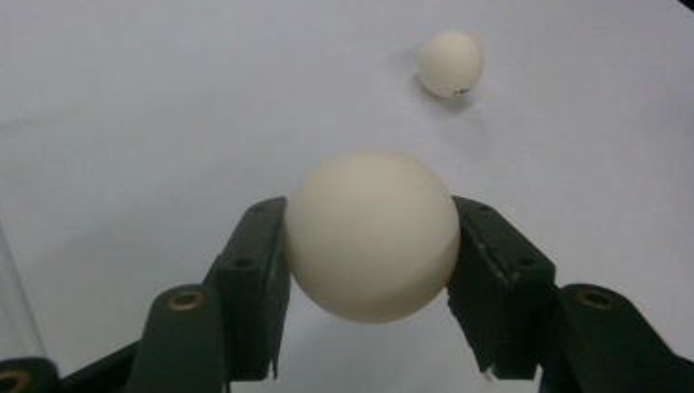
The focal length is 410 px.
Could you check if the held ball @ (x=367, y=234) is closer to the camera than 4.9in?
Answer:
Yes.
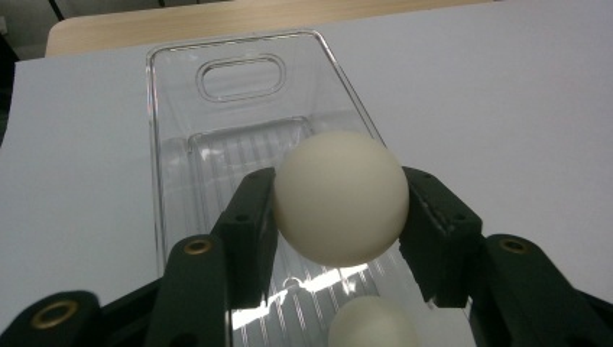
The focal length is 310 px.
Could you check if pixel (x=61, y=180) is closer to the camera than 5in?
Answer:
No.
